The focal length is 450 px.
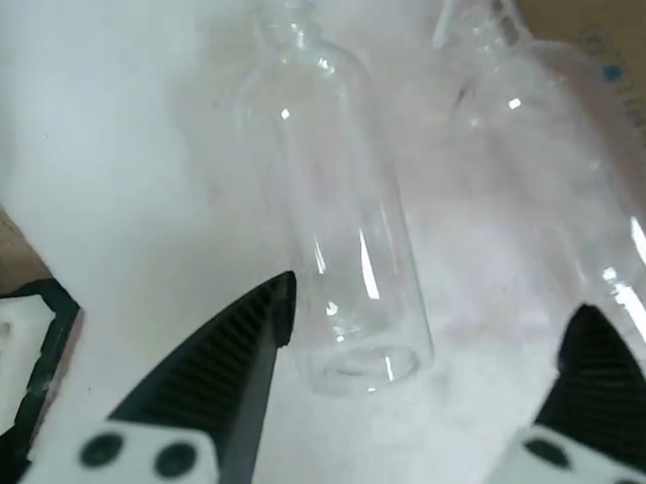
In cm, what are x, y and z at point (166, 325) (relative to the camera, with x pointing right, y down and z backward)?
(-6.0, 3.0, -16.6)

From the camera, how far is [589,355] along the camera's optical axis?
0.10 meters

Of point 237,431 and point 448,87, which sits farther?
point 448,87

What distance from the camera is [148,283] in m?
0.17

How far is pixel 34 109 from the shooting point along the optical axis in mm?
162

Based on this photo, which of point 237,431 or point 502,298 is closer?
point 237,431

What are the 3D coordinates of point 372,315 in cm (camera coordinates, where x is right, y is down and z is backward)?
(1.4, 2.6, -16.2)

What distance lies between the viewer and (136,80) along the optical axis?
161mm

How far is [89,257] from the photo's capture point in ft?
0.54

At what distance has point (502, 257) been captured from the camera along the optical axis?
15.9cm

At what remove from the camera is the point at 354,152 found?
6.26 inches

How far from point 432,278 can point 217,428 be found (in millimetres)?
98

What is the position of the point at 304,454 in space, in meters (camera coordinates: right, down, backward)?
(-0.010, 0.077, -0.166)

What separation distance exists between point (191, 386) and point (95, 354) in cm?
9.6

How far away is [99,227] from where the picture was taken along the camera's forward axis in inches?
6.45

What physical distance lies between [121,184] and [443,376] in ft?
0.44

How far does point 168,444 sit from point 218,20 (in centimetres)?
14.0

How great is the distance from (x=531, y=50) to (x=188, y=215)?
0.425 ft

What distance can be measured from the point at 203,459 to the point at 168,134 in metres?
0.12

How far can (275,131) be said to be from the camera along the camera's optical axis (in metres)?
0.16
